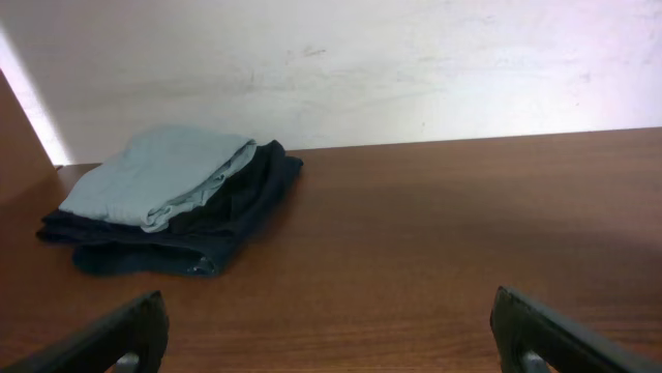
Laterally, the grey garment at pixel (x=157, y=180) lies away from the gripper tips by 214 mm to the left.
